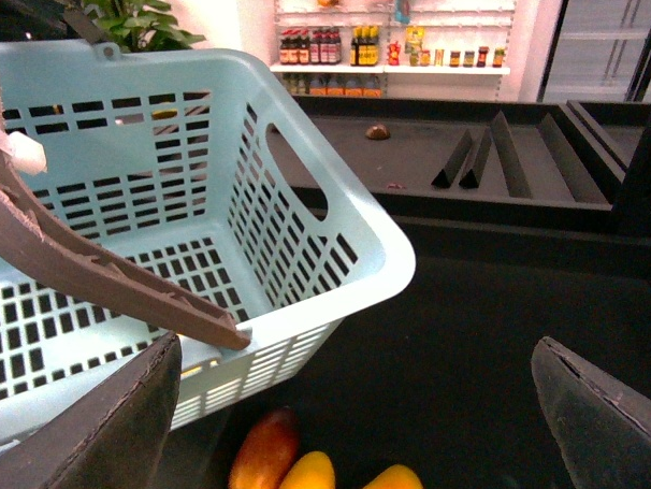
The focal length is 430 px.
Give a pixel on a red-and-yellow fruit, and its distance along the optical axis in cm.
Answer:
(261, 454), 43.6 cm

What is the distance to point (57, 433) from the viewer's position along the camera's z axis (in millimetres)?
66

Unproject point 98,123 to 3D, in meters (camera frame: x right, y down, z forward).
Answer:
(-0.205, -0.109, 0.384)

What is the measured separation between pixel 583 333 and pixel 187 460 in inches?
22.90

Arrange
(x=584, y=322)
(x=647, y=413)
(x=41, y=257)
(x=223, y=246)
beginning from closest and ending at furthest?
(x=647, y=413), (x=41, y=257), (x=223, y=246), (x=584, y=322)

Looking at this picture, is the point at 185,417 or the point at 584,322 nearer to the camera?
the point at 185,417

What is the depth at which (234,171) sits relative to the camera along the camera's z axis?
1.509ft

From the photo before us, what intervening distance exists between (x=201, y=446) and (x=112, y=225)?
0.869ft

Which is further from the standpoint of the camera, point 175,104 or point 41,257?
point 175,104

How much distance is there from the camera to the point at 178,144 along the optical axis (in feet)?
1.410

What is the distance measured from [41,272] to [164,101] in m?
0.305

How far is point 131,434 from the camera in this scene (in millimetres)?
76

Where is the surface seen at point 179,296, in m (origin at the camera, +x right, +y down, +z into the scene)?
(-0.061, 0.022, 0.177)

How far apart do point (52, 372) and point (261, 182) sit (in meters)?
0.252

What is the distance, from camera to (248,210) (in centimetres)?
45.5

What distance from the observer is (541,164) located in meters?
1.159

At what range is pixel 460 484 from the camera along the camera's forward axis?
1.495 ft

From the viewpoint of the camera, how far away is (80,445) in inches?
2.49

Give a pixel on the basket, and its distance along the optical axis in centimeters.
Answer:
(300,259), 38.4 centimeters
